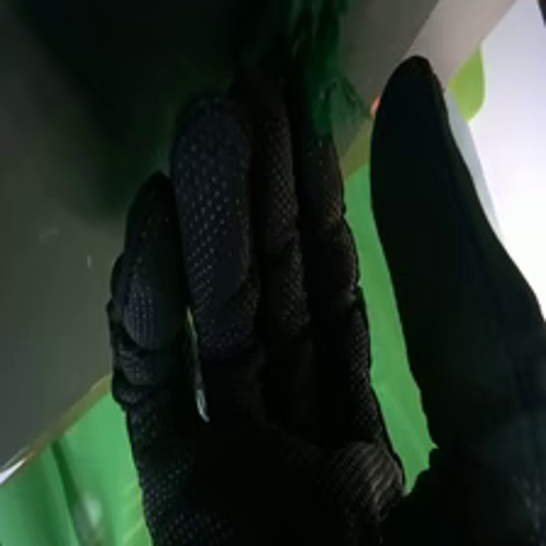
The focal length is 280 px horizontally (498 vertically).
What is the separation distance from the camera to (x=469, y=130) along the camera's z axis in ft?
7.490

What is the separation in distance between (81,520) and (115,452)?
0.661ft

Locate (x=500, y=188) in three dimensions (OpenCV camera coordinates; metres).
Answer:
(1.889, -0.388, 2.288)

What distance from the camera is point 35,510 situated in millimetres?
1156

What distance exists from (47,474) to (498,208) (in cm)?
313.3

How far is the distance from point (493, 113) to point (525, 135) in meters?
0.334

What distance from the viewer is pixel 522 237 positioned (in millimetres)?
2283

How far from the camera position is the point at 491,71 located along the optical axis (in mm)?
2395

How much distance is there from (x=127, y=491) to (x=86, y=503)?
0.560 feet

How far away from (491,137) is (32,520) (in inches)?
130.59

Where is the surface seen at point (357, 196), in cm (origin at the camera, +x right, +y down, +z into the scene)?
(37.8, -19.6, 127.7)

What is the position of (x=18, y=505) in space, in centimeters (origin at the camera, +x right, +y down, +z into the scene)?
(-107.1, 55.0, 114.2)

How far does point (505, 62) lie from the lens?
2.446 meters

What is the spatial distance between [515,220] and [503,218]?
0.123 meters

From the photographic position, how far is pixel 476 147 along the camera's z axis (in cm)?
227.4

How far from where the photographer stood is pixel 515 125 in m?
2.388

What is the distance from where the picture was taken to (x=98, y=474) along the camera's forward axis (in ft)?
4.000

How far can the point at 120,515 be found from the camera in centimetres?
121.9
